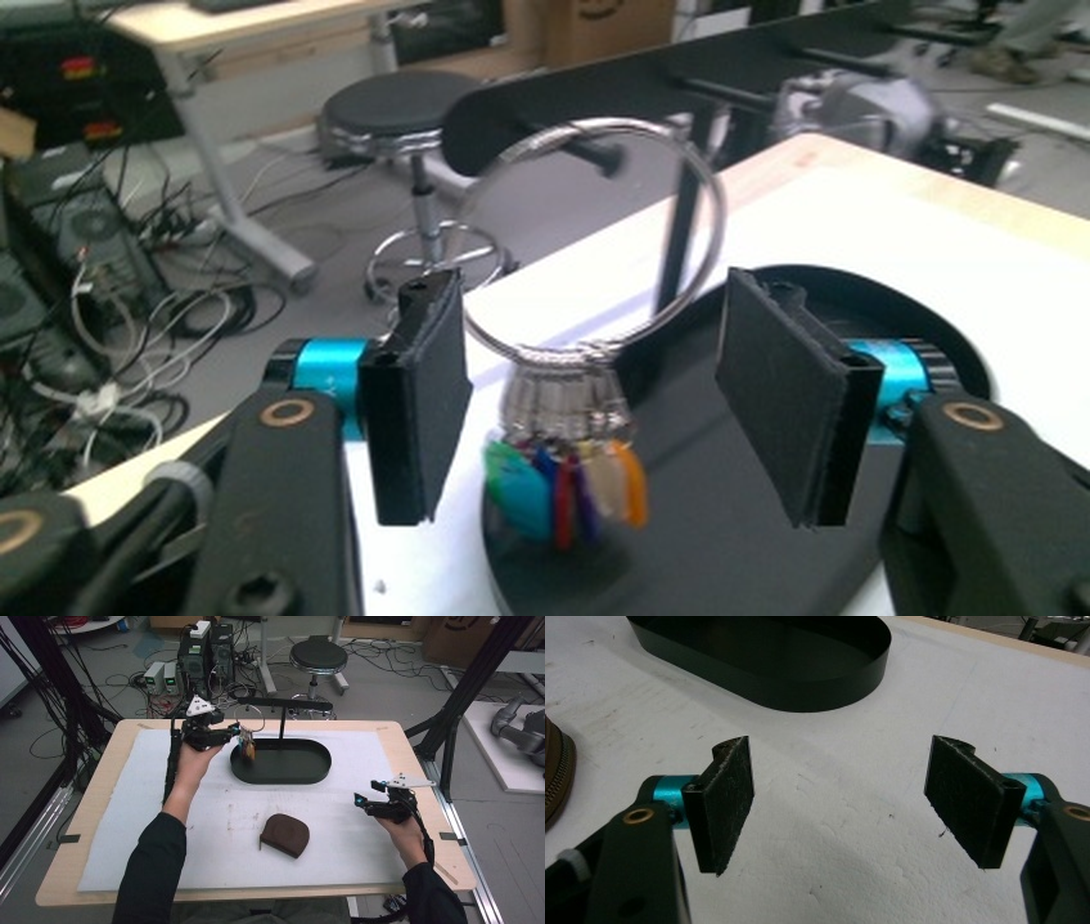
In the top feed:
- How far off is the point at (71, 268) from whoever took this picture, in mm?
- approximately 1193 mm
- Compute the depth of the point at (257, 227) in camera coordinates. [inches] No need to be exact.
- approximately 60 in
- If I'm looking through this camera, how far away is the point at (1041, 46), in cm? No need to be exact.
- approximately 249 cm
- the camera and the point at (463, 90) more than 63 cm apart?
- yes
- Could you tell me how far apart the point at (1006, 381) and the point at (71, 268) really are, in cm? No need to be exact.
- approximately 156 cm
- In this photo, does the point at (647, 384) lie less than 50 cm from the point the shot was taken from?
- yes
